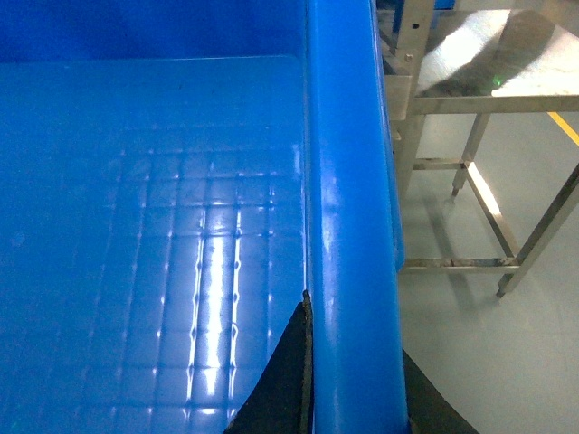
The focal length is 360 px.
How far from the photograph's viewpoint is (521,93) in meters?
0.798

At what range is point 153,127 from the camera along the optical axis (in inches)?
10.63

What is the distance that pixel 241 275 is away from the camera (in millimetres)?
227

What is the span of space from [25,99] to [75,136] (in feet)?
0.192

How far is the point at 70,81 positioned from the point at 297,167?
0.199 metres

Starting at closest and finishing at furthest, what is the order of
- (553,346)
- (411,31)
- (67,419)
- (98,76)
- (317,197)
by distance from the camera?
(317,197)
(67,419)
(98,76)
(411,31)
(553,346)

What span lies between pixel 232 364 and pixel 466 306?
1.281 meters

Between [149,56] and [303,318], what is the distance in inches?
11.47

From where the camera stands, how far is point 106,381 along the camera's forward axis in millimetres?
210

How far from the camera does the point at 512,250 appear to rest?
3.919ft

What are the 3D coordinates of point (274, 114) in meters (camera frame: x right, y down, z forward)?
(-0.016, -0.081, 0.266)

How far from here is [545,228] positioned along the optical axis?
1.062 m

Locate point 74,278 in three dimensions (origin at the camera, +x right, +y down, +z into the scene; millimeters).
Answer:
(-144, 36, 234)

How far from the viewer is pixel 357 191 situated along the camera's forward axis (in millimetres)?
75

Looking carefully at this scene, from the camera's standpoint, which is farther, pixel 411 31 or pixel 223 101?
pixel 411 31

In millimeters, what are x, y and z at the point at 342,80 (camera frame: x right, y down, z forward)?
(11, -33, 82)

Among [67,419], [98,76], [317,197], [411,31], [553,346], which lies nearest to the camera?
[317,197]

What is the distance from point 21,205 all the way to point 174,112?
0.126 metres

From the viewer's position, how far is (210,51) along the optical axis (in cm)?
28.7

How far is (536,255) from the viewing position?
1.123 metres

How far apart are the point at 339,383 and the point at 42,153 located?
0.961 ft

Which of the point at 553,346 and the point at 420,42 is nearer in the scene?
the point at 420,42

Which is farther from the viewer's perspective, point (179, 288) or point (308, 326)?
point (179, 288)
